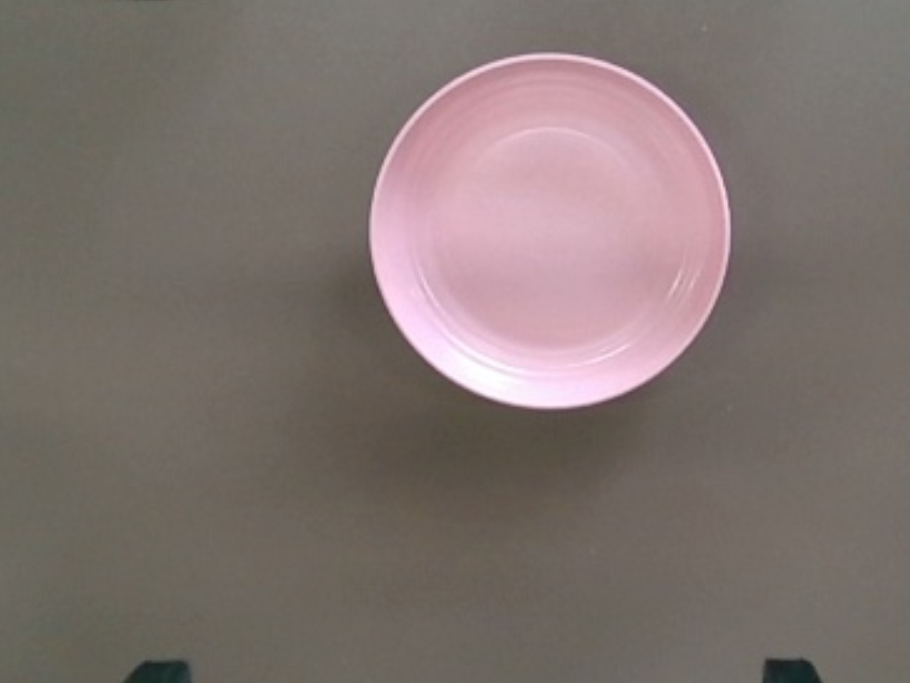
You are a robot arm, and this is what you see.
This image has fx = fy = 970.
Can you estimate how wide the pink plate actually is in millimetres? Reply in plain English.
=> Roughly 197 millimetres.
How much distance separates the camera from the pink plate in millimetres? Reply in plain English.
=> Close to 555 millimetres.
